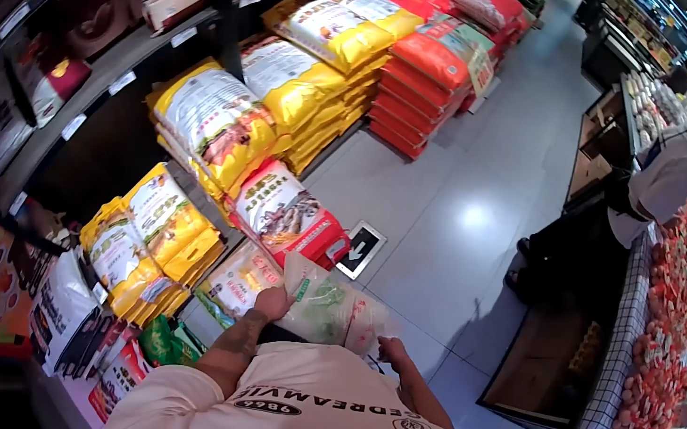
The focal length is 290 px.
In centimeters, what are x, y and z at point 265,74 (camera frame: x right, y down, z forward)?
(-36.5, -63.5, 117.9)

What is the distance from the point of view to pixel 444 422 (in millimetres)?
404

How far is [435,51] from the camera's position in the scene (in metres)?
1.133

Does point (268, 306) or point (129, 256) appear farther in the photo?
point (129, 256)

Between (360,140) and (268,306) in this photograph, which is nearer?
(268,306)

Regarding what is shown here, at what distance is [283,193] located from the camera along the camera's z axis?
1115mm

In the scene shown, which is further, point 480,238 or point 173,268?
point 480,238

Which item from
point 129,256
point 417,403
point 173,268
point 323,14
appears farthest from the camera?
point 323,14

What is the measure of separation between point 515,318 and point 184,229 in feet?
5.812

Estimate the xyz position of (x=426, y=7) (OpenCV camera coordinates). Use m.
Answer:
(0.545, -1.423, 1.555)

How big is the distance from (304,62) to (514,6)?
1.417 m

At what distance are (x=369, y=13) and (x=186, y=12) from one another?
99.0cm

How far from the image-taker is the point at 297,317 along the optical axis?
0.715 metres

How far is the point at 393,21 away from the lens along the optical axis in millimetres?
1306

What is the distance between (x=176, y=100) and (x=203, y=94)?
0.123m

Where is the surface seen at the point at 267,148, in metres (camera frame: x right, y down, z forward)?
(-0.304, -0.259, 1.106)

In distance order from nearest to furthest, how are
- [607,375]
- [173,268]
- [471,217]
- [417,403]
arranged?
[417,403]
[607,375]
[173,268]
[471,217]

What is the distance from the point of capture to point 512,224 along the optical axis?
164.0 cm

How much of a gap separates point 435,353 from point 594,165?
1.797 m

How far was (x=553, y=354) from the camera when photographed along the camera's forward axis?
1.085 m

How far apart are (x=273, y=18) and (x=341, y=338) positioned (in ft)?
4.922

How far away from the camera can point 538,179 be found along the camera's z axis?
1770 mm

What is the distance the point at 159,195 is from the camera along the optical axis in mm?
1075
